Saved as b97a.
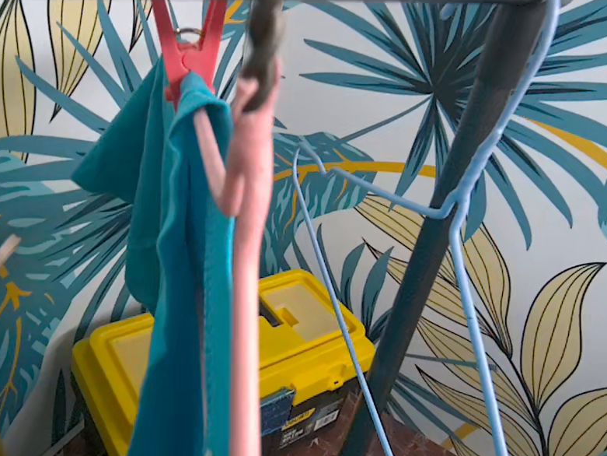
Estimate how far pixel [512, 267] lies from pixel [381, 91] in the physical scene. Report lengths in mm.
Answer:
Best guess: 272 mm.
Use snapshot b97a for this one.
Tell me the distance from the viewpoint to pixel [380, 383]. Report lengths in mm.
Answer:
Maybe 330 mm.
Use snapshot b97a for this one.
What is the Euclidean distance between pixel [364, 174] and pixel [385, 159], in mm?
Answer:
It's about 38 mm.
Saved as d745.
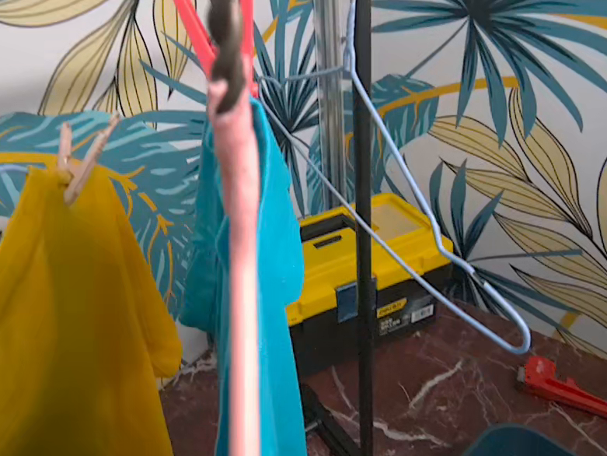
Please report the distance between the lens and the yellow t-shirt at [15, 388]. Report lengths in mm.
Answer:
It's about 272 mm away.
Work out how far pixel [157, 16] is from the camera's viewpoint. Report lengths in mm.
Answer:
Looks like 684 mm.
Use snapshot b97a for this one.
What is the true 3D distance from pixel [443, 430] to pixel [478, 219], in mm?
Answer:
roughly 341 mm
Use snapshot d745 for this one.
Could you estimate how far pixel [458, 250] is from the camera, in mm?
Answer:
It's roughly 982 mm from the lens.
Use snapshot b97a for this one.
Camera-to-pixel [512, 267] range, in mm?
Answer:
Depth: 712 mm.
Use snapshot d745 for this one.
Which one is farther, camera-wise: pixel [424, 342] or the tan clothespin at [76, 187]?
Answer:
Pixel [424, 342], by depth.
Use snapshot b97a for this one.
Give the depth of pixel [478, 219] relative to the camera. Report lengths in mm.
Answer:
About 708 mm.
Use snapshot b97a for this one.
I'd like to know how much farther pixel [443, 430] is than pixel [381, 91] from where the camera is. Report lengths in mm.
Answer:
Estimated 155 mm.
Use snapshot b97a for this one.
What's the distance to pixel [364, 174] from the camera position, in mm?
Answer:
Looks like 757 mm.
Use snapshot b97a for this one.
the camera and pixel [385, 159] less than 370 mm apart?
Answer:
no
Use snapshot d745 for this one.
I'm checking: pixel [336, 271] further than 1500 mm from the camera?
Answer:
no
